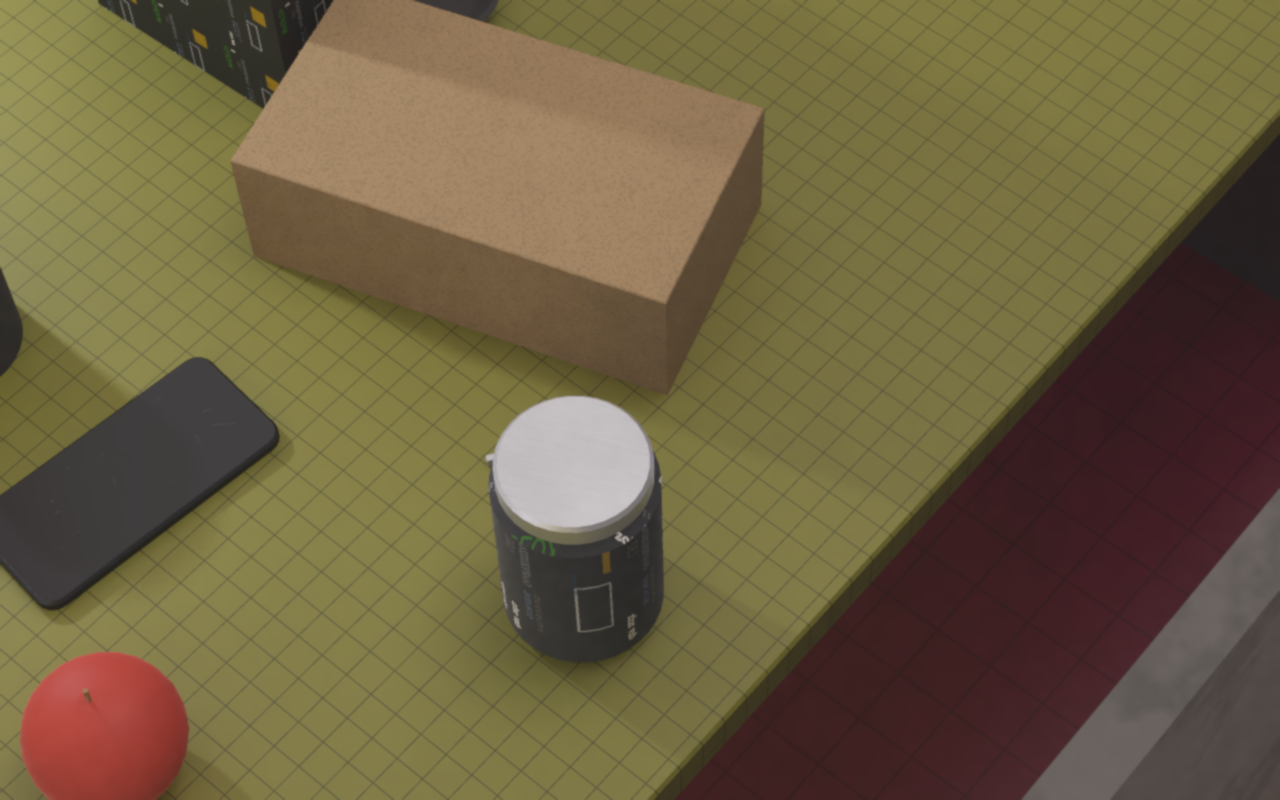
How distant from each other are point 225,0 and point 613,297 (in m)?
0.301

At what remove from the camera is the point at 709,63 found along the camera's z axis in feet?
4.944

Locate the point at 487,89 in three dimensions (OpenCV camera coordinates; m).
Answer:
(-0.084, -0.172, 1.385)

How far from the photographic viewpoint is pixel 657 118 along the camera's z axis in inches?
53.98

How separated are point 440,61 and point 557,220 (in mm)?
131

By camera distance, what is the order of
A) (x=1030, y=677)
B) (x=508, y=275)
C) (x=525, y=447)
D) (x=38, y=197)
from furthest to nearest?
(x=1030, y=677), (x=38, y=197), (x=508, y=275), (x=525, y=447)

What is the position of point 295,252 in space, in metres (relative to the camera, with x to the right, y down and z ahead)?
(-0.194, -0.083, 1.412)

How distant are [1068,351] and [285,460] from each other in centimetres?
43.7

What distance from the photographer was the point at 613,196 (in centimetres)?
134.2

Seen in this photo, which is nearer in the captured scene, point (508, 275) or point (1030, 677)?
point (508, 275)

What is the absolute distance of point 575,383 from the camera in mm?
1382

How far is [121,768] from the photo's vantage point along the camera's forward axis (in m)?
1.194

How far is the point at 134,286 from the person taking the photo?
4.673ft

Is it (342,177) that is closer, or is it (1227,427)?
(342,177)

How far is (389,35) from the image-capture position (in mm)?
1408

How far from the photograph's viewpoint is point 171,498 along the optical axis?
1.337m

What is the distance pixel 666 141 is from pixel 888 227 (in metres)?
0.154
